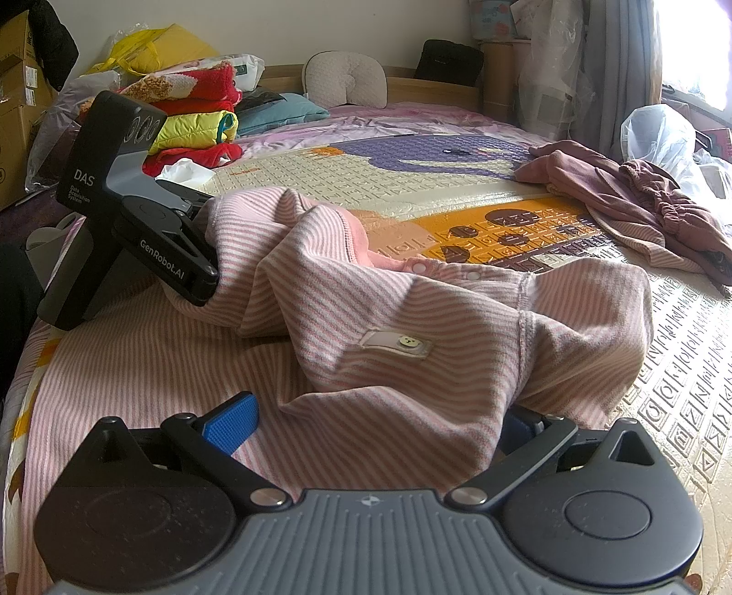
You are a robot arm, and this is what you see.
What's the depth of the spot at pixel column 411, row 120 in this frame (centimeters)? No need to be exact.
~104cm
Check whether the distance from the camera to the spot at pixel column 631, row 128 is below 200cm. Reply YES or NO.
YES
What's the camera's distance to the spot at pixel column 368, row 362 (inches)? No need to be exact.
~6in
